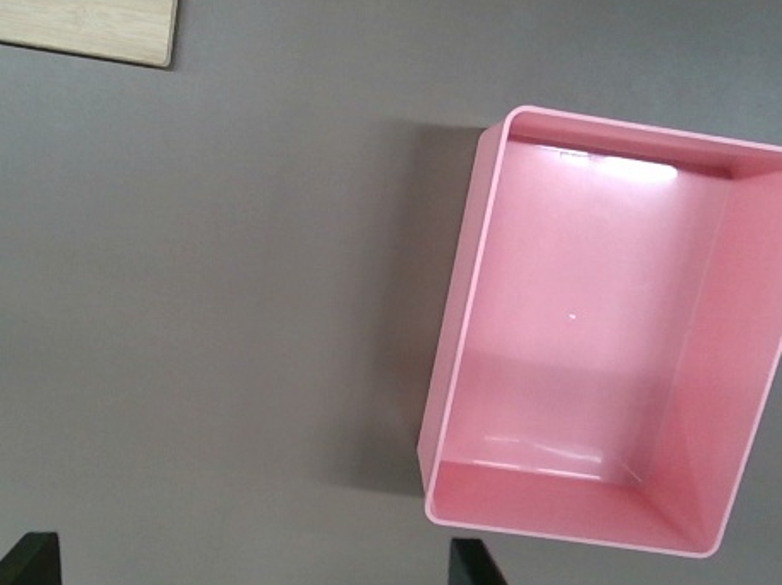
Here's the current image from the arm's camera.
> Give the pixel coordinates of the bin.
(458, 324)
